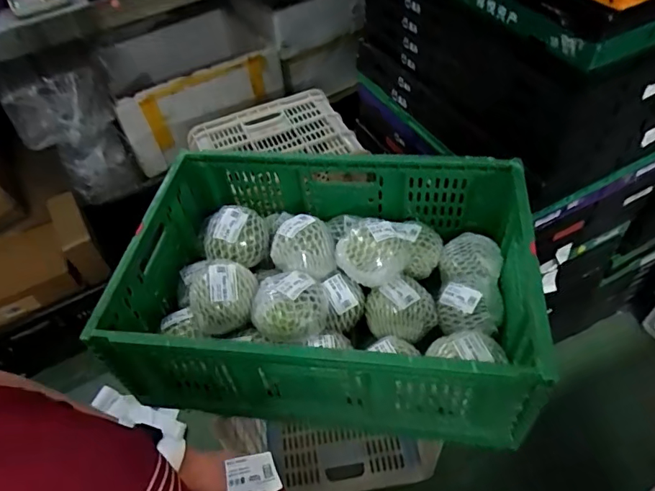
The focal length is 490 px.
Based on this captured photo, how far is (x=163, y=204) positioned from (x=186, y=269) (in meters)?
0.118

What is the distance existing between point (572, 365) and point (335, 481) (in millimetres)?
784

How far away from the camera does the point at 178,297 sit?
0.839 metres

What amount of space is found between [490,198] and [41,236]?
137.5 cm

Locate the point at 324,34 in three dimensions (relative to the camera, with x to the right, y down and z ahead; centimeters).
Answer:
(-1.2, -74.9, 174.2)

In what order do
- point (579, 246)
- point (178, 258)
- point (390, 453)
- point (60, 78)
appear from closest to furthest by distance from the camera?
point (178, 258) → point (579, 246) → point (390, 453) → point (60, 78)

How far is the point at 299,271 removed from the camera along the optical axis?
0.749 meters

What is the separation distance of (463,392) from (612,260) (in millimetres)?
756

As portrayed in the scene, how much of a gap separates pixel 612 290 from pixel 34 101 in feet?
5.456

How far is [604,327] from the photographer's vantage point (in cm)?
140.8

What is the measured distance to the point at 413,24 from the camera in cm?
93.8

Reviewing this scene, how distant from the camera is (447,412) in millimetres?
685

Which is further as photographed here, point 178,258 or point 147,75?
point 147,75

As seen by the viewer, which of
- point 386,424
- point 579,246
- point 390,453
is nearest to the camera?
point 386,424

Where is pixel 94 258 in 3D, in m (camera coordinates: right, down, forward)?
(-0.686, 0.039, 1.444)

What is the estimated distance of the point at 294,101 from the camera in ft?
4.417

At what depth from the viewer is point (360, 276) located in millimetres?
772

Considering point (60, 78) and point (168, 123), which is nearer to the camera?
point (60, 78)

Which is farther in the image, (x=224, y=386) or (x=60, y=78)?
(x=60, y=78)

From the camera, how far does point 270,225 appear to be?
0.886 metres

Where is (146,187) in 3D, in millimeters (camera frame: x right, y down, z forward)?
(-620, -198, 1677)

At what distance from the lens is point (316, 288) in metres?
0.725

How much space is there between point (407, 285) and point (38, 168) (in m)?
1.306
